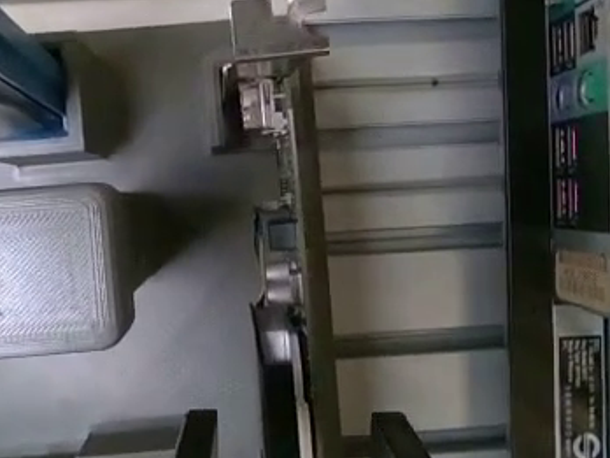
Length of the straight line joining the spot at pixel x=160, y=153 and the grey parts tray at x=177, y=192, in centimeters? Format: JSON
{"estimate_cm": 1.6}
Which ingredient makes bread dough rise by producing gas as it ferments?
Yeast
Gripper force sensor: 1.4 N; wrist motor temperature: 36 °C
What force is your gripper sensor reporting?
My gripper sensor is reporting a force of 1.4 N.
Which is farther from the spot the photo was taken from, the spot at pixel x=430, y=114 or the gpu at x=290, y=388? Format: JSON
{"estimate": "spot at pixel x=430, y=114"}
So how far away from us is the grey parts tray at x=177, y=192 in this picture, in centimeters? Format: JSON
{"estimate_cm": 25.3}
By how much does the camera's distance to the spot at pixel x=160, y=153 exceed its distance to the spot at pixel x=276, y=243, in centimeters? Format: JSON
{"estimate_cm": 6.7}
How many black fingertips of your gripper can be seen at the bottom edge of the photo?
Two black fingertips can be seen.
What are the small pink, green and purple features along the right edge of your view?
Computer ports
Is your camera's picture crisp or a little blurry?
A little blurry
